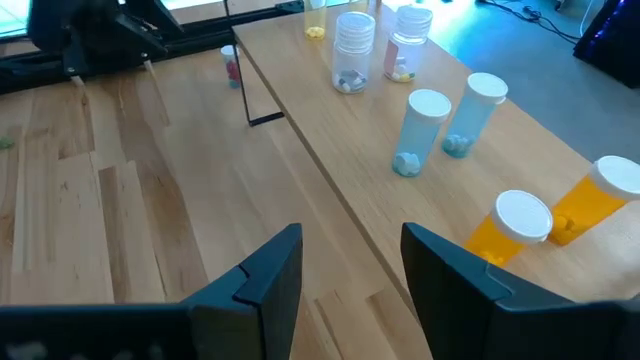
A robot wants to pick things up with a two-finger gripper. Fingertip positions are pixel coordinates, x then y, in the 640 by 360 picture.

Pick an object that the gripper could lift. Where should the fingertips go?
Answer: [[439, 106], [503, 131]]

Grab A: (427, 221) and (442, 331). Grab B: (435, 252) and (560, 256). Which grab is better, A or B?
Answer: B

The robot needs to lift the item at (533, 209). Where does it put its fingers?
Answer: [[458, 213], [535, 277]]

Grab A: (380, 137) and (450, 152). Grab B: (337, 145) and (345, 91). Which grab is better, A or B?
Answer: A

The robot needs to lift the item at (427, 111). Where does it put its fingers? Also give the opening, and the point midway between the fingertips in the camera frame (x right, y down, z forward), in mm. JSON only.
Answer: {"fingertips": [[382, 127], [451, 148]], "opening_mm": 49, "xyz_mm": [62, -29, 223]}

